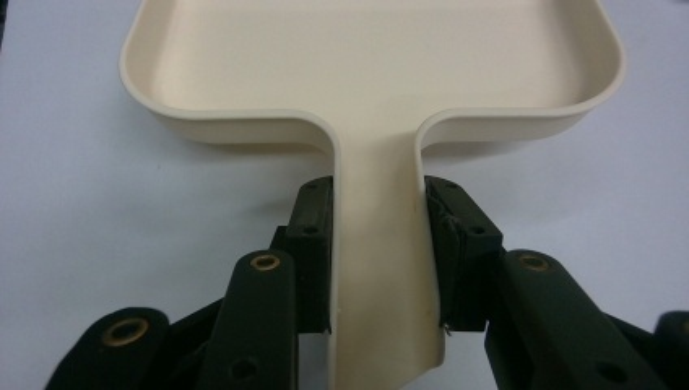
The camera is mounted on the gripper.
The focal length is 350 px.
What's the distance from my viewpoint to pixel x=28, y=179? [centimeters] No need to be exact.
14 cm
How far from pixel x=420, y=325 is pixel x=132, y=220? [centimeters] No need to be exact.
12 cm
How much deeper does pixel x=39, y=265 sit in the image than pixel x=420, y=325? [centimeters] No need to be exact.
4 cm
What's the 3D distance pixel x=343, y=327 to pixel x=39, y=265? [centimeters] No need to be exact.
12 cm
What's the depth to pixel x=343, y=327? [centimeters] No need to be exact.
9 cm
